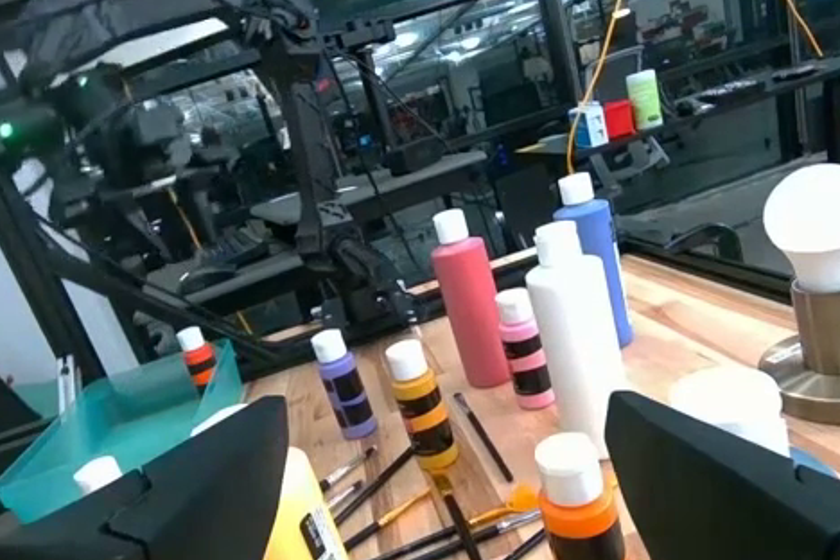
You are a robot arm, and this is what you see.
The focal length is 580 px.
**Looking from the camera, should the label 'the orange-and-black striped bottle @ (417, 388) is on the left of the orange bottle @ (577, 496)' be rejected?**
No

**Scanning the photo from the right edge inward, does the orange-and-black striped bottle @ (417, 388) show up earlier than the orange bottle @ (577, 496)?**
No

